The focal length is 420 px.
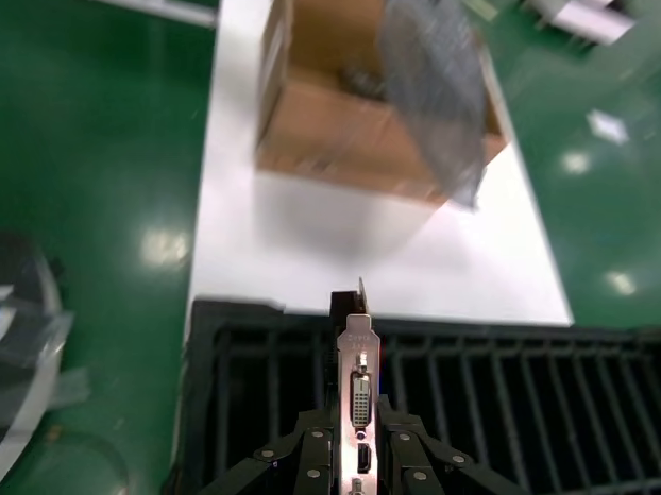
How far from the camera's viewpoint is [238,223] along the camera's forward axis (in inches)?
21.33

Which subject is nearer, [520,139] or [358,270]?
[358,270]

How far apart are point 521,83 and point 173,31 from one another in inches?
73.78

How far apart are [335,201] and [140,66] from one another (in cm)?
119.3

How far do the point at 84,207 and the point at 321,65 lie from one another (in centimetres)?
83.1

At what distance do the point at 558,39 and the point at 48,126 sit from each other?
3.063 metres

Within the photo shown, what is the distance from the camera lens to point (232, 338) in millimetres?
345

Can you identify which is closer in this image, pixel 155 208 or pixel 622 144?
pixel 155 208

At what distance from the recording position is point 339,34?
2.149ft

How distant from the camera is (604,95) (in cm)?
270.6

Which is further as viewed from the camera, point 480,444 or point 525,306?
point 525,306

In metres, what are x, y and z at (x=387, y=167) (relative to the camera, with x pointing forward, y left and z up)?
(0.584, -0.079, 0.112)

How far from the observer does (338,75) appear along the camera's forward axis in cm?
72.0

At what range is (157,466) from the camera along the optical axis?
3.117 ft

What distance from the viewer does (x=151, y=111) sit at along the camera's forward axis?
1373 mm

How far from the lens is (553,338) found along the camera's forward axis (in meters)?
0.453

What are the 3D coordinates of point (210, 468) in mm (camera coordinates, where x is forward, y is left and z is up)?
(309, 90, -167)
